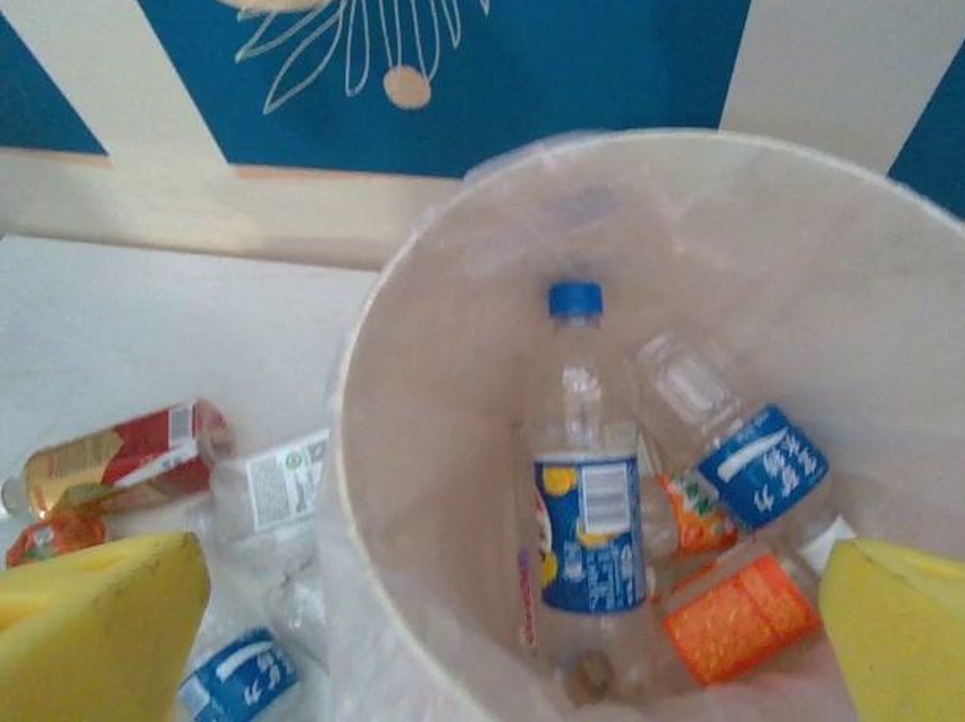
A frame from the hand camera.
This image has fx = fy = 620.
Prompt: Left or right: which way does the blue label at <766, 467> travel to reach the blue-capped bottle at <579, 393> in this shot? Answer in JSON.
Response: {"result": "left"}

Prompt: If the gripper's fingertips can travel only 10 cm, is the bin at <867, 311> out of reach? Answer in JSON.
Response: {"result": true}

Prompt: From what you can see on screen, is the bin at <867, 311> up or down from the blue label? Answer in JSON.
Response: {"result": "up"}

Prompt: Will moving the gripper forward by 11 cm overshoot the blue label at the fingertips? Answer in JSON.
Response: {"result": false}

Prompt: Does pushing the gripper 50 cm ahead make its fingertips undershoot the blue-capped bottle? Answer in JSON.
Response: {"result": false}

